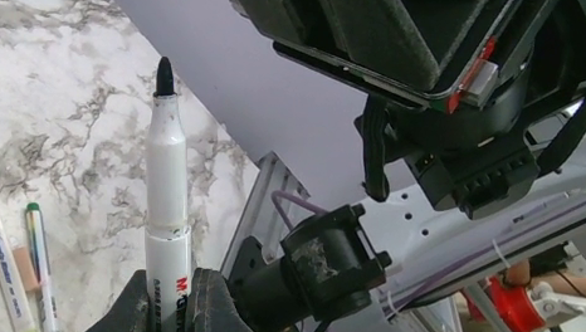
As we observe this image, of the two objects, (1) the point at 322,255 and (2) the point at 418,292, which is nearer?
(1) the point at 322,255

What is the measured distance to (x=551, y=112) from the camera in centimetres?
25.9

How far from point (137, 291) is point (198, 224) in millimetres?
443

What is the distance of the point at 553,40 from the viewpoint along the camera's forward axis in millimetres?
227

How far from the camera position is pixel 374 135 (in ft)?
0.878

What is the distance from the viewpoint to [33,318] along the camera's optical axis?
328mm

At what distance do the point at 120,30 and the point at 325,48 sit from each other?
0.570m

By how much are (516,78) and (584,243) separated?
669 millimetres

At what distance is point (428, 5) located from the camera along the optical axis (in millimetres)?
129

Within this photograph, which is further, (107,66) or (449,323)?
(449,323)

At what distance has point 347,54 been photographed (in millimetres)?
139

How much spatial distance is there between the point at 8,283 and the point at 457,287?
647mm

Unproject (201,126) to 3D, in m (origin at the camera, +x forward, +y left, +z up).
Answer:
(0.687, 0.116, 0.050)

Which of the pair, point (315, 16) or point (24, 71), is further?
point (24, 71)

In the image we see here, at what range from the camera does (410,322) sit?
91.5 centimetres

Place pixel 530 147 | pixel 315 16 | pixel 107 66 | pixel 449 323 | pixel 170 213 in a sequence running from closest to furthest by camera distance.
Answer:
pixel 170 213 < pixel 315 16 < pixel 530 147 < pixel 107 66 < pixel 449 323

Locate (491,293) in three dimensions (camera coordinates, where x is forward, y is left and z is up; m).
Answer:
(1.428, -0.485, -0.321)

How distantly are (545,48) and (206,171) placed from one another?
17.66 inches

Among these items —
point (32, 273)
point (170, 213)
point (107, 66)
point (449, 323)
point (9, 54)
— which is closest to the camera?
point (170, 213)

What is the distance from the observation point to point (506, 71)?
149mm

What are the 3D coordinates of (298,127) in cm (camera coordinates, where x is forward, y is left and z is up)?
(78.2, -0.5, 5.2)

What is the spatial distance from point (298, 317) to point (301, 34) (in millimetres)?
408

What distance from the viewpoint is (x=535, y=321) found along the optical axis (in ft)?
4.668
